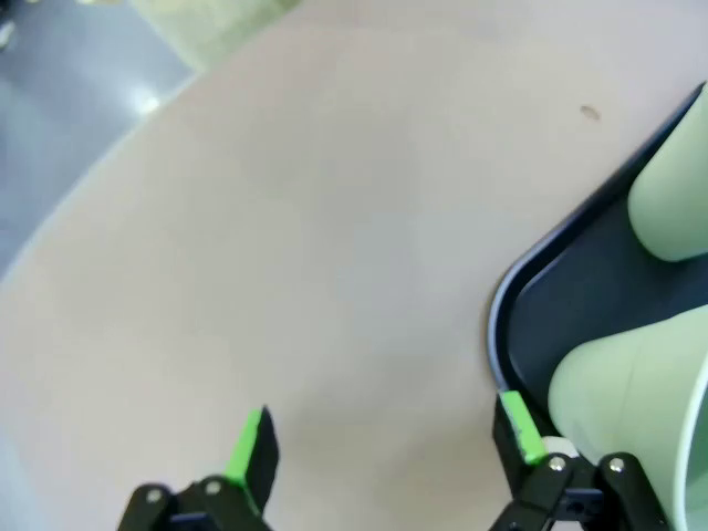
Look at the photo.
point [460, 413] depth from viewpoint = 0.220 m
point [397, 101] depth value = 0.265 m
point [142, 302] distance to camera = 0.275 m
depth reading for point [547, 197] = 0.232 m
